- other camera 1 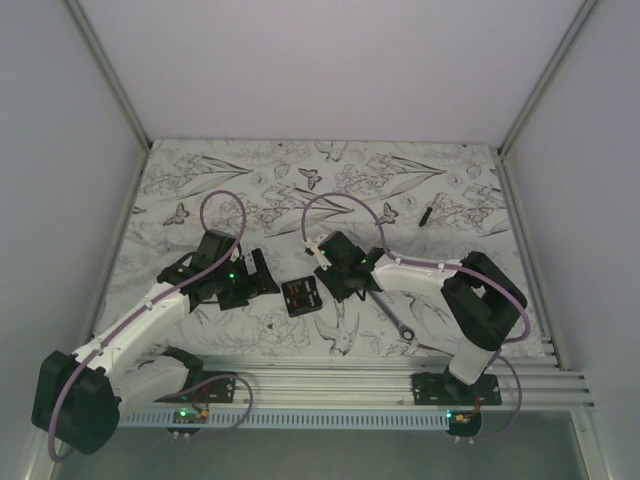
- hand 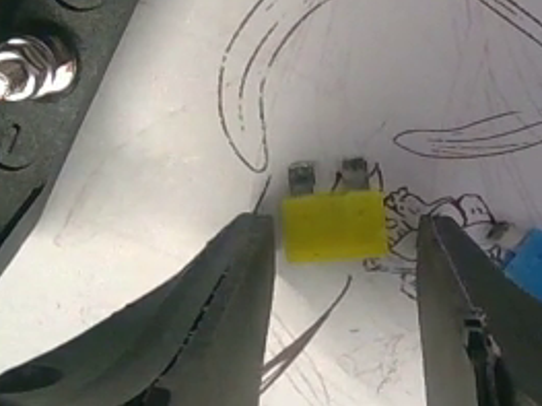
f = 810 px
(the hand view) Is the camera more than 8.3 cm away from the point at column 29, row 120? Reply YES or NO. YES
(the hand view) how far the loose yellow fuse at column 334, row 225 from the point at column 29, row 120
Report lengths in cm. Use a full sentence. The 3D distance between the loose yellow fuse at column 334, row 225 and the point at column 29, row 120 comes to 5.4 cm.
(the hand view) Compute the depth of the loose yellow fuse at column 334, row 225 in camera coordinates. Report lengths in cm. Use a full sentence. The range from the camera to the loose yellow fuse at column 334, row 225 is 14.5 cm.
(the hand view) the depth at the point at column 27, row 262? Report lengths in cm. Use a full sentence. Looking through the camera, the point at column 27, row 262 is about 16.2 cm away.
